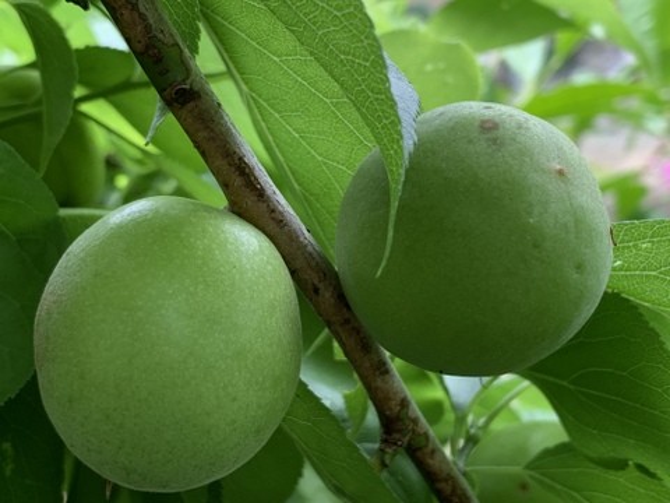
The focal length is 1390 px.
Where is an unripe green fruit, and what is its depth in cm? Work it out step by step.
Location: (166, 344)
Endpoints: (144, 489), (191, 201)
Apparent span = sqrt((191 - 144)^2 + (489 - 201)^2) = 292 px
Physical span: about 4.5 cm
Depth = focal length * physical span / apparent span = 1390 * 4.5 / 292 = 21.4 cm
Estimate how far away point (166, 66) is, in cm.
22.7
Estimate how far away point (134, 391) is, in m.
0.212
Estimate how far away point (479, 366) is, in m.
0.230
